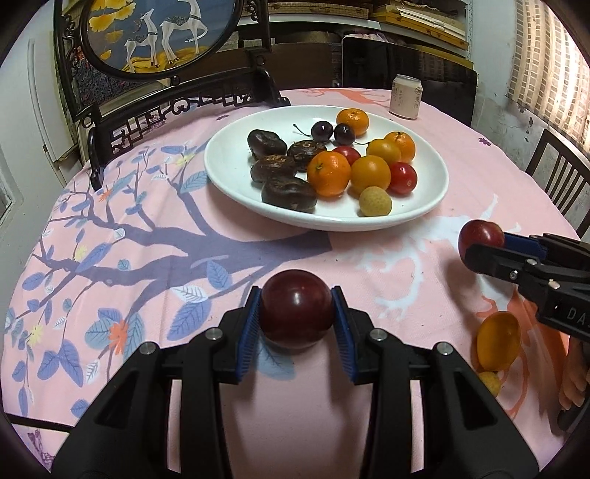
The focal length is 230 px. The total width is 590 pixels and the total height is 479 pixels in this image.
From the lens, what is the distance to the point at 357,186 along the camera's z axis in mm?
181

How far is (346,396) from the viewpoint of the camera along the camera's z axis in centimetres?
9.7

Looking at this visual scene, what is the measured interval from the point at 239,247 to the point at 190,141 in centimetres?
24.4

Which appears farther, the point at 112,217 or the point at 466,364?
the point at 112,217

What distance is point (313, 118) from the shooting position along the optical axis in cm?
30.4

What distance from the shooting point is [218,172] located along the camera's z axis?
0.188m

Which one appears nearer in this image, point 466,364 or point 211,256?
point 466,364

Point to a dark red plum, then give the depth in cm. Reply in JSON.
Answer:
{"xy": [295, 308], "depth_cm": 9.3}

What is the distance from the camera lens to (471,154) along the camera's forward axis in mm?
281

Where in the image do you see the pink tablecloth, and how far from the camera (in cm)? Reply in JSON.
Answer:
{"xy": [147, 331], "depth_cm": 11.8}

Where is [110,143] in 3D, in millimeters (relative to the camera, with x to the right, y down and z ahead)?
(-336, -164, 285)

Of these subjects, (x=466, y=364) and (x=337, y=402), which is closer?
(x=466, y=364)

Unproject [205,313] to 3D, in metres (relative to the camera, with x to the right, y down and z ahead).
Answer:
(-0.057, 0.051, 0.131)

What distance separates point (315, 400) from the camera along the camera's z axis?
96 millimetres

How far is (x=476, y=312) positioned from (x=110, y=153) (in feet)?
1.805

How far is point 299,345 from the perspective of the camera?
0.097 metres

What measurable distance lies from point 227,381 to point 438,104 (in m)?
2.047

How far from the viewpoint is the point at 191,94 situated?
0.333m
